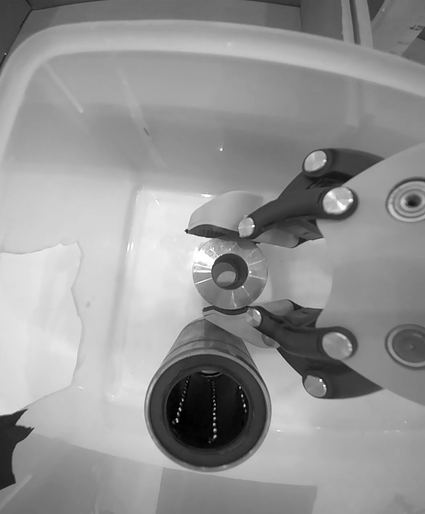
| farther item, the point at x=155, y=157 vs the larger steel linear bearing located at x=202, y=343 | The point at x=155, y=157 |
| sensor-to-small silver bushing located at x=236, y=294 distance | 9.6 centimeters |
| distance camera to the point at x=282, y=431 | 13.8 centimeters |
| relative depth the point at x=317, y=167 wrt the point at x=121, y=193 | -6.7 centimeters |
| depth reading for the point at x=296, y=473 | 13.4 centimeters |
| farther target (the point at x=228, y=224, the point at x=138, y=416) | The point at x=138, y=416 |
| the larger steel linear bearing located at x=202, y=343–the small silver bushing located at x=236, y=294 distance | 2.9 centimeters |
